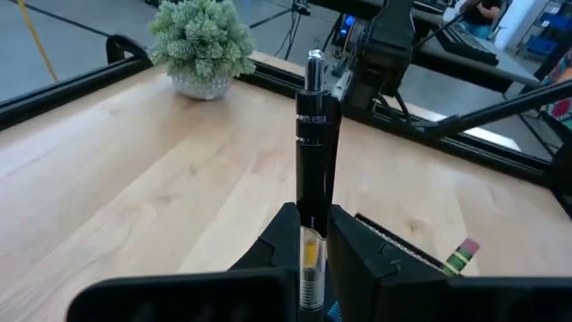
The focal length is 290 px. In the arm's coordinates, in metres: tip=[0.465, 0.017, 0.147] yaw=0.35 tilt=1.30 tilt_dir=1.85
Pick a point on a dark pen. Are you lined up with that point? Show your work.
Dark pen: at (315, 153)
Spot straight below the gripper: (314, 214)
Gap right in the picture ≈ -0.009 m
Gap up in the picture ≈ 0.000 m
Picture right, in the arm's axes = (cos(yaw), sin(yaw)) = (cos(0.35), sin(0.35)) = (0.939, 0.343)
Picture up, in the arm's axes = (-sin(yaw), cos(yaw)) = (-0.343, 0.939)
Move = gap right × picture right + gap up × picture up = -0.009 × (0.939, 0.343) + 0.000 × (-0.343, 0.939) = (-0.008, -0.003) m
Goal = tip + move = (0.465, 0.017) + (-0.008, -0.003) = (0.457, 0.014) m
Distance to move = √((-0.008)² + (-0.003)²) = 0.009 m
Lined up (within 0.02 m)? 0.009 < 0.02, so yes
